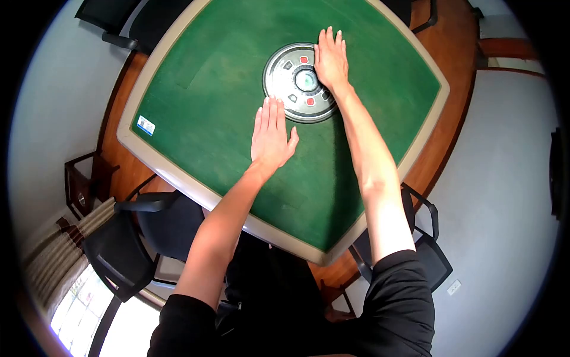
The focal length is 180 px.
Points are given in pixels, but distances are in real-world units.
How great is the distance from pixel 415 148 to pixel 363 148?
35.4 centimetres

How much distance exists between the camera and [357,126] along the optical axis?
0.340 metres

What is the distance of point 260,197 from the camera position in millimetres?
521

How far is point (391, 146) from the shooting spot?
20.05 inches

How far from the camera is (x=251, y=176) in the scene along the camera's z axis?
1.322 ft

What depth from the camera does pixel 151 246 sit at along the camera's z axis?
0.884 meters

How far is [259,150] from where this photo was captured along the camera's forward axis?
449 mm

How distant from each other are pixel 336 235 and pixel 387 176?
1.199ft

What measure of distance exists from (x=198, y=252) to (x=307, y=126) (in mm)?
390

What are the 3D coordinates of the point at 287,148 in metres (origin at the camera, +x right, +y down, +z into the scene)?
(0.006, -0.068, 0.458)

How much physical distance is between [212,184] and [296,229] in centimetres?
29.0

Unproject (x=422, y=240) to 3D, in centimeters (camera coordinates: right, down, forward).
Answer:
(94.0, 45.1, 92.5)

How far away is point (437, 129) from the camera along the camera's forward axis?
1.184 m

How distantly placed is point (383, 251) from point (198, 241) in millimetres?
290

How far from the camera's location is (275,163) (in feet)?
1.495

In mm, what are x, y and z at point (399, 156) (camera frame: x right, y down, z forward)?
(378, -60, 518)

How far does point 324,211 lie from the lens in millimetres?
548
